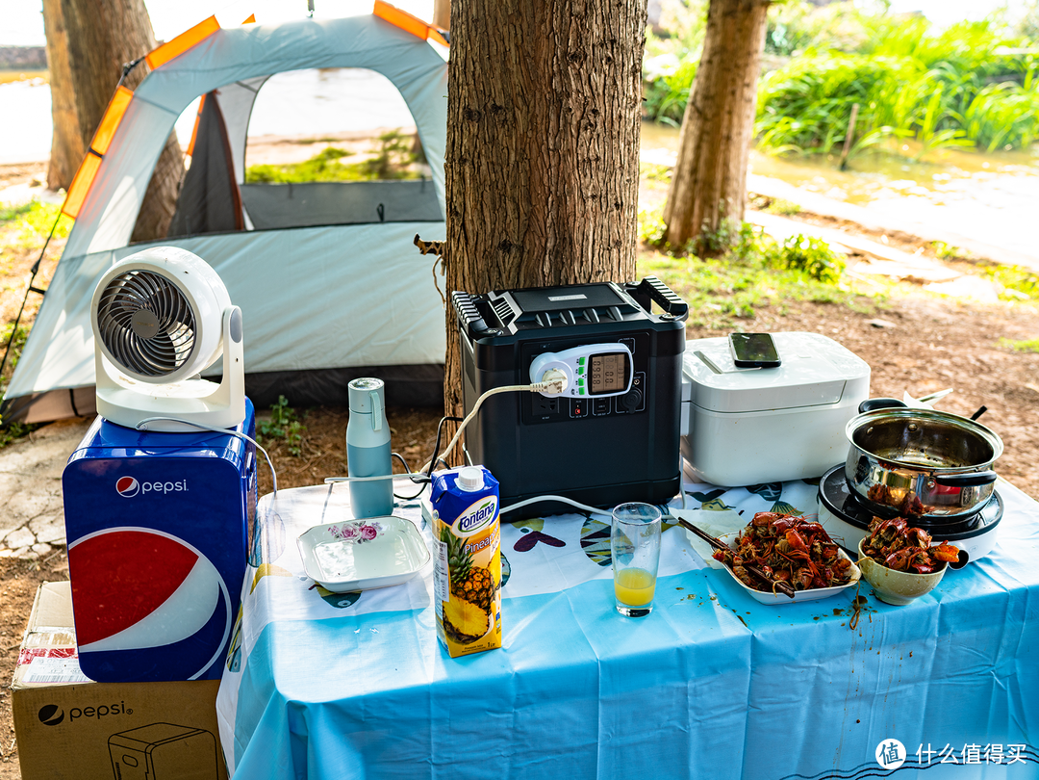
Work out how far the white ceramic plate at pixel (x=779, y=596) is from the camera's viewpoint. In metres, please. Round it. 1.6
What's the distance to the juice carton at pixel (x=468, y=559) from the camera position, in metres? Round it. 1.4
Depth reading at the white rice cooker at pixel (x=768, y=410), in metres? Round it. 1.8
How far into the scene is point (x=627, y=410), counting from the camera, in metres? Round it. 1.7
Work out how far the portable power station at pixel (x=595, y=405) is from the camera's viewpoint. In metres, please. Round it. 1.7
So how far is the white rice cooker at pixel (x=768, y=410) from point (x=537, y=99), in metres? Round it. 0.7
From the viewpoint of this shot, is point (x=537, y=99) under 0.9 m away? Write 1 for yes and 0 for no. 0
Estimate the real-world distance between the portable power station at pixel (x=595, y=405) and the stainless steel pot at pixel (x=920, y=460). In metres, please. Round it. 0.5
